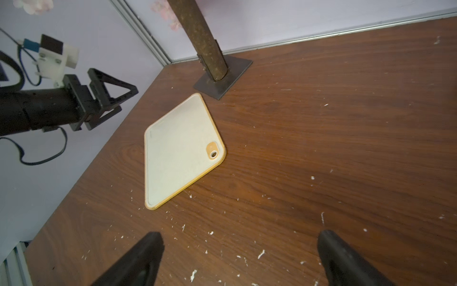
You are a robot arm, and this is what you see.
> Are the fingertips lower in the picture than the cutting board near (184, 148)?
Yes.
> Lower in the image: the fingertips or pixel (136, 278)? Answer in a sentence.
Pixel (136, 278) is lower in the image.
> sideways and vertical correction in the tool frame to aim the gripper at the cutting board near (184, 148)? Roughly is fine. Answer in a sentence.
In the gripper's frame, pointing the fingers straight at the cutting board near (184, 148) calls for a shift of 12 centimeters to the left and 9 centimeters down.
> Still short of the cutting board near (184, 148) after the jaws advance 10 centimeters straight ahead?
yes
